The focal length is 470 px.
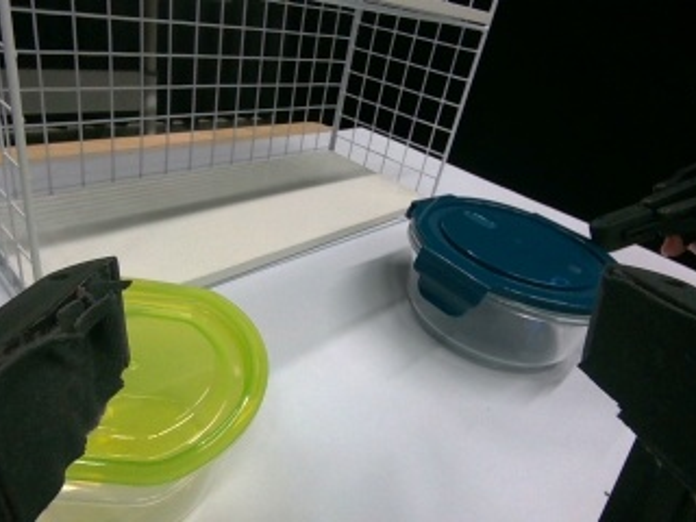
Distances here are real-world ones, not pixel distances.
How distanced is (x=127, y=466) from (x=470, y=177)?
614 millimetres

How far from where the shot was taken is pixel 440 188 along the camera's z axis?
0.606 m

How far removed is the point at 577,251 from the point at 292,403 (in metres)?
0.225

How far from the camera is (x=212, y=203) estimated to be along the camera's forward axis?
1.319 feet

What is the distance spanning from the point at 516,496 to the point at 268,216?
0.899 ft

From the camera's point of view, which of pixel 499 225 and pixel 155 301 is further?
pixel 499 225

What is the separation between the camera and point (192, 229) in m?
0.357

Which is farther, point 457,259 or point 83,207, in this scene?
point 83,207

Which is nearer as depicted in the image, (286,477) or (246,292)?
(286,477)

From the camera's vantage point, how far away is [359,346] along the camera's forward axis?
307 mm

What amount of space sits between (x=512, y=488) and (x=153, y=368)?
0.601 ft

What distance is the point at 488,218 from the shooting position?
0.355 metres

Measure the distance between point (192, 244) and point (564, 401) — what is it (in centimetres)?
27.1

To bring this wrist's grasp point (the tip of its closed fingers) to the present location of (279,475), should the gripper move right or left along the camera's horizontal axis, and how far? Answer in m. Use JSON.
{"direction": "left", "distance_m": 0.032}

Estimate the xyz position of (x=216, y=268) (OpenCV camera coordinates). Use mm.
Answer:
(-91, 5, 321)

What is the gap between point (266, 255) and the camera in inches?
13.85

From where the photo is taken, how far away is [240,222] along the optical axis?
1.260 ft

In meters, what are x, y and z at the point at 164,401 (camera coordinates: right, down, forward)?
(-0.066, 0.051, 0.165)

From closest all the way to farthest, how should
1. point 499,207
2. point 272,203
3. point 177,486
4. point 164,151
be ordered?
point 177,486 < point 499,207 < point 272,203 < point 164,151

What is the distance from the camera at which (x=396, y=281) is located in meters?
0.387

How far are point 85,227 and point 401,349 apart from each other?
0.237 m

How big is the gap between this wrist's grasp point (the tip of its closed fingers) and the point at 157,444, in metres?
0.087

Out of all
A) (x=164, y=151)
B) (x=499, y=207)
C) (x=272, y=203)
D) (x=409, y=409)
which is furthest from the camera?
(x=164, y=151)

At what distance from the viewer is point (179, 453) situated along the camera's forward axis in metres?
0.145

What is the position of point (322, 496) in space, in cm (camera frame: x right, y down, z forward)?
(-1.2, 10.6, 21.2)

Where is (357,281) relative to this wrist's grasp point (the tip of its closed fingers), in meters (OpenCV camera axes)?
(0.006, 0.009, 0.259)

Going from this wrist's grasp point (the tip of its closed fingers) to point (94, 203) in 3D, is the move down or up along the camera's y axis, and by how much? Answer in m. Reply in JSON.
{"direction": "up", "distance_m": 0.053}
